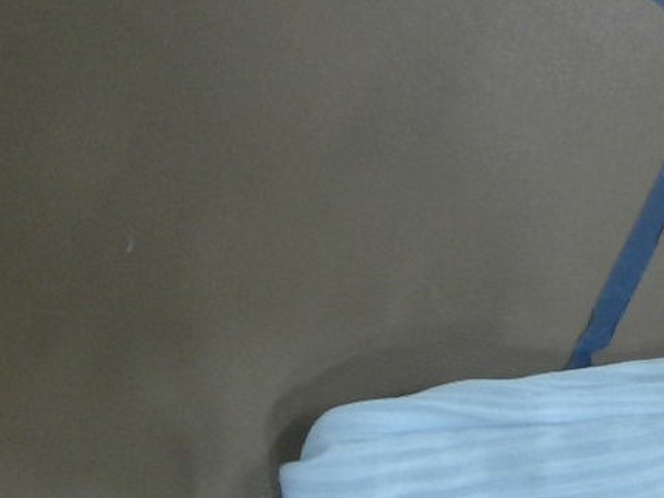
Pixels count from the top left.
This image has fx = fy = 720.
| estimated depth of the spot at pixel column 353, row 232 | 18cm |
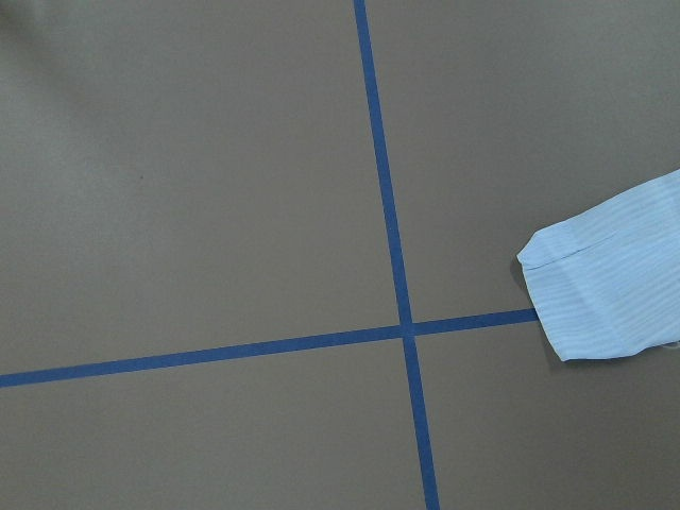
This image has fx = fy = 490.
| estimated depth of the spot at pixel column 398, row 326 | 39cm |
